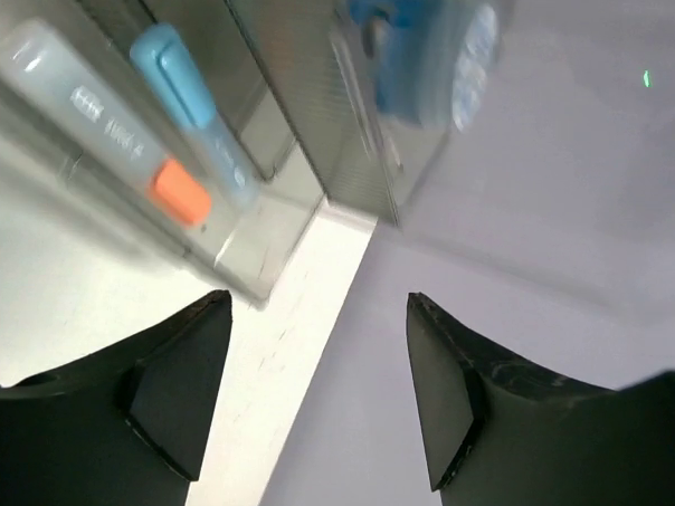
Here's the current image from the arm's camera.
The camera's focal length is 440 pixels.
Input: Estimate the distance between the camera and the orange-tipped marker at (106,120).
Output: 17.7 centimeters.
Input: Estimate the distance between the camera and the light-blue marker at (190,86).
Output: 20.2 centimeters.
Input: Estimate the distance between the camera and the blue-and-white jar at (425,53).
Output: 21.6 centimeters.
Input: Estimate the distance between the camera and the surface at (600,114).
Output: 40.3 centimeters.
